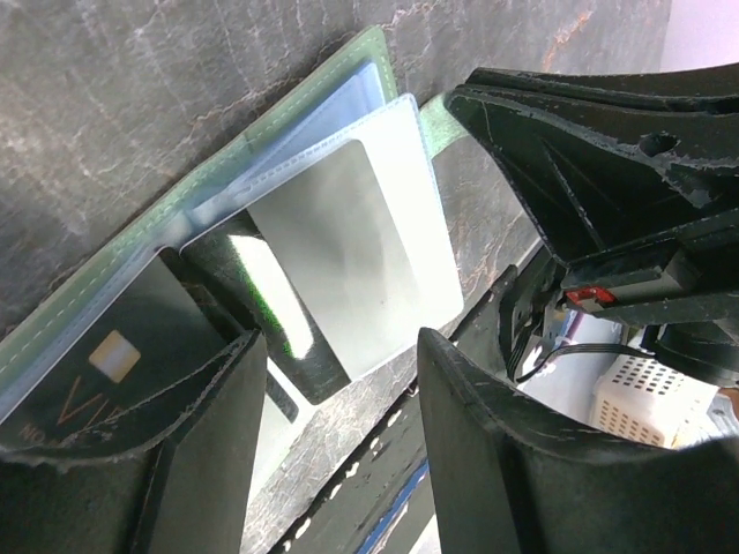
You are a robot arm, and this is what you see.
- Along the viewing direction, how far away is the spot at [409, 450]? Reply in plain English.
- 27.0 centimeters, roughly.
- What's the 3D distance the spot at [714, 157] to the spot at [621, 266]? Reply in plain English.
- The distance is about 4.8 centimeters.
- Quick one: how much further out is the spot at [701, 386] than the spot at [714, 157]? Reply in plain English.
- Looks like 53.0 centimeters.
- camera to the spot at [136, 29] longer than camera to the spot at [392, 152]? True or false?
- false
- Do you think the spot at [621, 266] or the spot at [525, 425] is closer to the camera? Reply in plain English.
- It's the spot at [525, 425].
